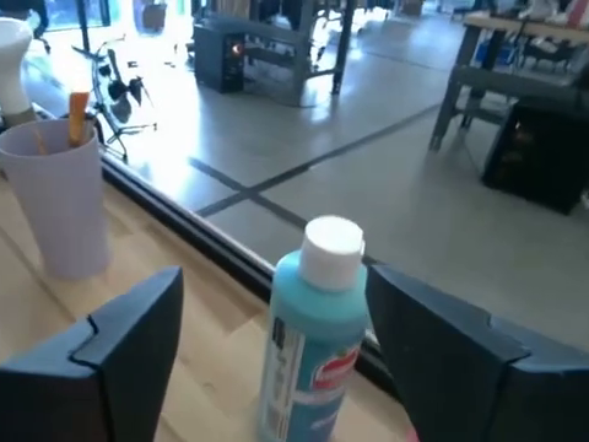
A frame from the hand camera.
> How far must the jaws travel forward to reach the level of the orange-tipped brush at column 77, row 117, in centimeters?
About 21.0 cm.
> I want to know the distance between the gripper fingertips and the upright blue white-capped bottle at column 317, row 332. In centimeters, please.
About 8.0 cm.
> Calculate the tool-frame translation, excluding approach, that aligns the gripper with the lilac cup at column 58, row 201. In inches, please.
6.4 in left; 1.8 in down.
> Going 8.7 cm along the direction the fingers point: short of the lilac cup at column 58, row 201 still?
Yes.
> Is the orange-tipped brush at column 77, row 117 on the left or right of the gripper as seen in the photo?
Left.
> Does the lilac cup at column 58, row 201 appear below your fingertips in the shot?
No.
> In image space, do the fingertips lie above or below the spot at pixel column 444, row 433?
Above.
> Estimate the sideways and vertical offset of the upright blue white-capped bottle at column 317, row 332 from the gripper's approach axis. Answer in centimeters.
2.1 cm right; 5.6 cm down.
